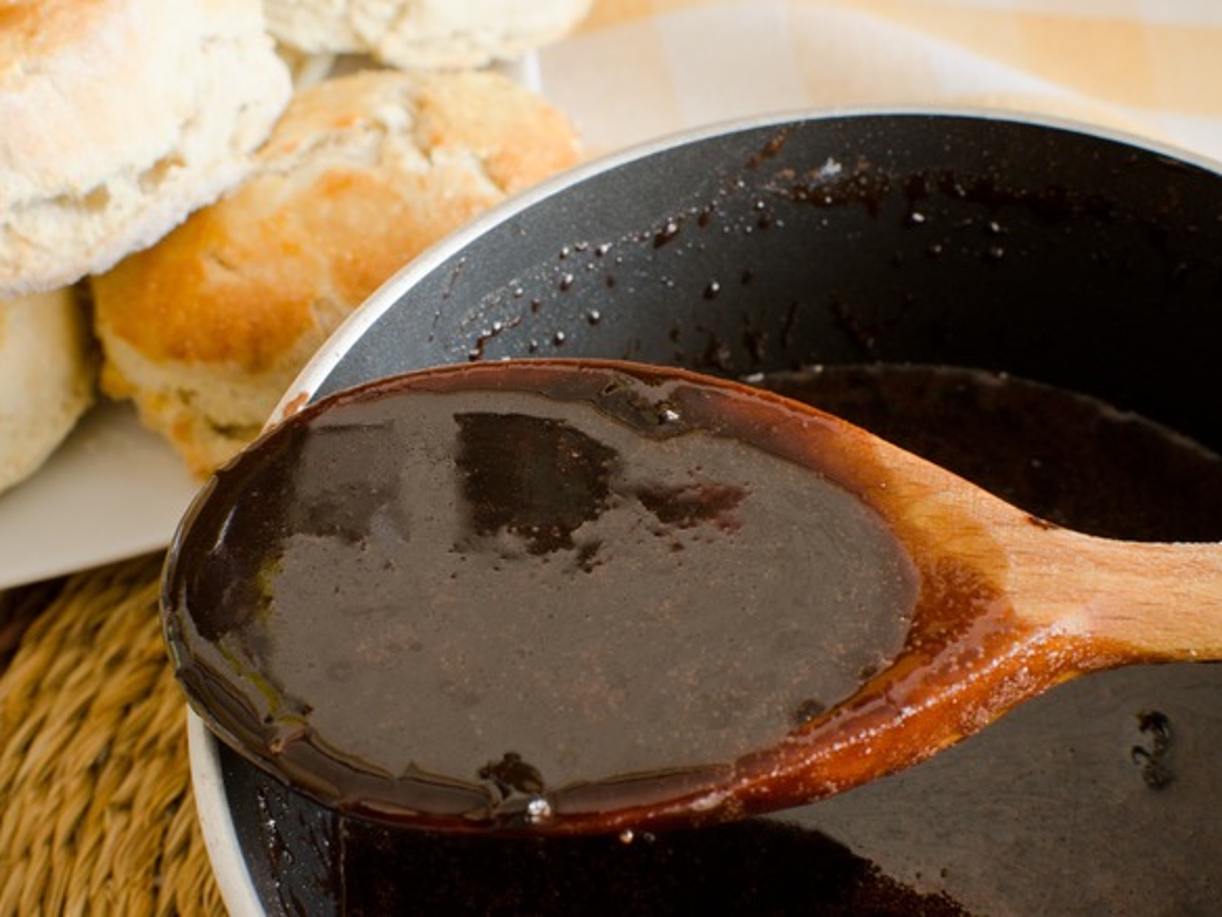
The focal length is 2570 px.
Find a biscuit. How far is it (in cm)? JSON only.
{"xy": [310, 241], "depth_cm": 39.6}
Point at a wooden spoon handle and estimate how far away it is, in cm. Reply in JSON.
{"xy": [1195, 599], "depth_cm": 29.3}
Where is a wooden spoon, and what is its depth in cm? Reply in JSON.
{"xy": [582, 436], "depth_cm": 29.4}
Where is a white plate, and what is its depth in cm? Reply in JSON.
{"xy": [65, 495], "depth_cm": 40.9}
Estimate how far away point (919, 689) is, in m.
0.28
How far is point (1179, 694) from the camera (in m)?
0.34
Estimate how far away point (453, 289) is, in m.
0.34
